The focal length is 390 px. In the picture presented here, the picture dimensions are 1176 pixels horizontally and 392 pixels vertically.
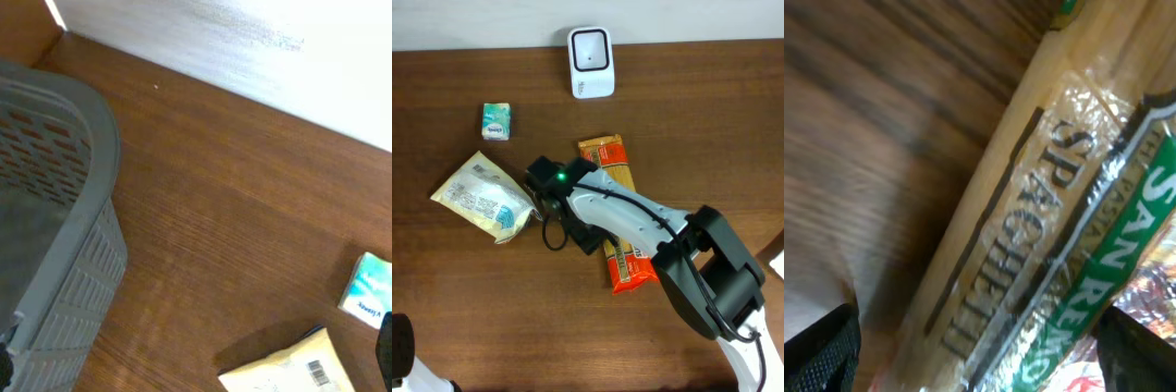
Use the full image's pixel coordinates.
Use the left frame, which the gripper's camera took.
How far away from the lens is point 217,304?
0.484 m

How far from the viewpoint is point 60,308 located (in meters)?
0.282

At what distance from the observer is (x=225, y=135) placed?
58.2 cm

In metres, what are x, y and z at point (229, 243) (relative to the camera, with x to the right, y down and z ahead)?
(0.045, 0.064, 0.515)

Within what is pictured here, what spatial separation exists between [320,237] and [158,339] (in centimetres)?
24.6

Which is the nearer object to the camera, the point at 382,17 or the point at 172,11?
the point at 382,17

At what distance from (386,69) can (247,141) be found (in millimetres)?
205

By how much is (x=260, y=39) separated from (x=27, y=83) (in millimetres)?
322

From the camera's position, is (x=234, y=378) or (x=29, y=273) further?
(x=29, y=273)

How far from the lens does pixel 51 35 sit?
0.677 m

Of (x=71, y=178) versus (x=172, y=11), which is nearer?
(x=71, y=178)

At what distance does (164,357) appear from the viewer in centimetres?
46.3

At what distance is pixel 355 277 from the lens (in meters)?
0.466

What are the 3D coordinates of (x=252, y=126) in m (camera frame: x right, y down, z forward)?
(0.085, -0.104, 0.584)

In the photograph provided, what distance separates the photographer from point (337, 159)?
0.554 meters

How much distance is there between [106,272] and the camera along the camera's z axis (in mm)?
395

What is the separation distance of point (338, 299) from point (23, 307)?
388 millimetres
